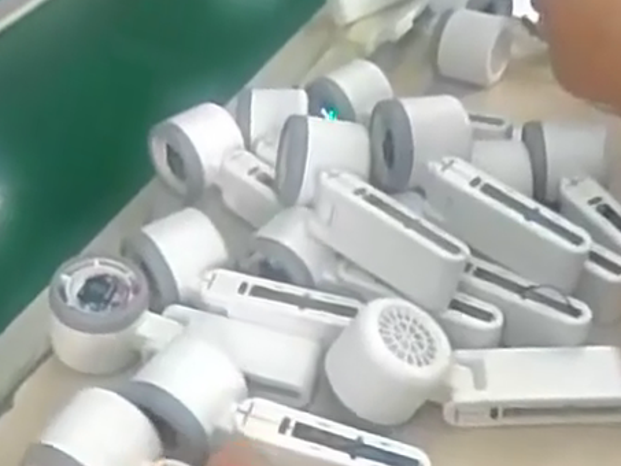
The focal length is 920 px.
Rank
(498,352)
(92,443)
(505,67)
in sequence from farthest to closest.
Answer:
(505,67), (498,352), (92,443)

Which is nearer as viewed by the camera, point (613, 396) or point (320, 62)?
point (613, 396)

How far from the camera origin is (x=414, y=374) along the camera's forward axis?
479mm

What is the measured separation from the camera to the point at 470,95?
780 millimetres

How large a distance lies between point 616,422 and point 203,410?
224 millimetres

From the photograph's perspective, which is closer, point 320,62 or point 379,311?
point 379,311

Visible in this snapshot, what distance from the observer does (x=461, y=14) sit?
2.514 ft

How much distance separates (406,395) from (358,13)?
501mm

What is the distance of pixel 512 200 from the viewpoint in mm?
536

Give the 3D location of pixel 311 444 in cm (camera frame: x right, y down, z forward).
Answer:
(0.0, 10.5, 46.0)

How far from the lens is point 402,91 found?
789mm

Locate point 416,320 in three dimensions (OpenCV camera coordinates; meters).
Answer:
(0.057, 0.047, 0.505)

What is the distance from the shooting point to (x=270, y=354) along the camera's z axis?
536 mm

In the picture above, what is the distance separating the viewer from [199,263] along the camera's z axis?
572 mm

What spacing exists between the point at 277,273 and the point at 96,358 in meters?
0.12

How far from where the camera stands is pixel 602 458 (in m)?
0.49

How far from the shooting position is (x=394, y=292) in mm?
543

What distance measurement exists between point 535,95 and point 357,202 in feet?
1.05

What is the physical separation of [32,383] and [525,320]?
0.949 feet

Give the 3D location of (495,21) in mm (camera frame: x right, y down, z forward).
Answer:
(153, -176, 768)

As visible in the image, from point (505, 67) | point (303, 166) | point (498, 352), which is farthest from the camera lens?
point (505, 67)

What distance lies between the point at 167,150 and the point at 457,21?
27.1cm
